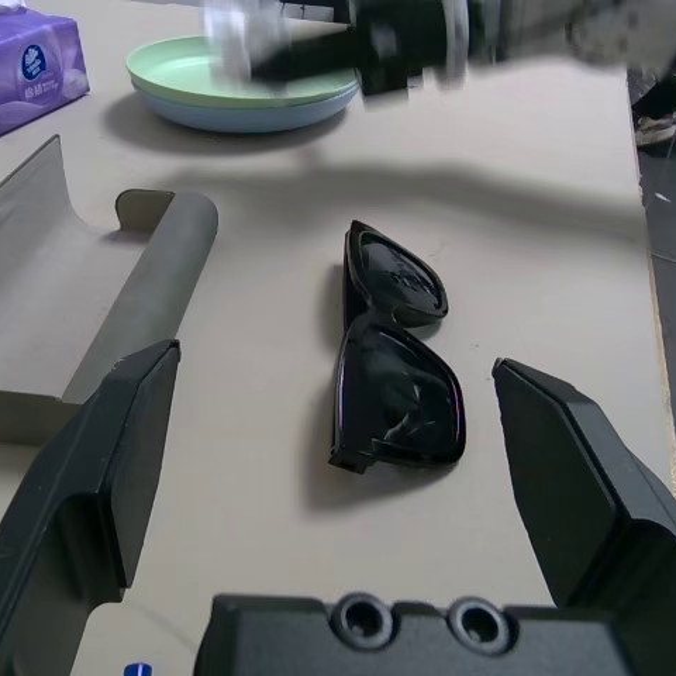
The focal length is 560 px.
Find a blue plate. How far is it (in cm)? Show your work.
Position in the image: (230, 120)
Opposite edges: (149, 107), (339, 111)
Apparent size = √((339 − 149)² + (111 − 107)²) = 190 px
True size ≈ 14.7 cm
Distance = focal length × true size / apparent size = 560 × 14.7 / 190 = 43.3 cm
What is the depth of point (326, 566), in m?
0.18
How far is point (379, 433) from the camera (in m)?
0.20
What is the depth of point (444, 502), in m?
0.20
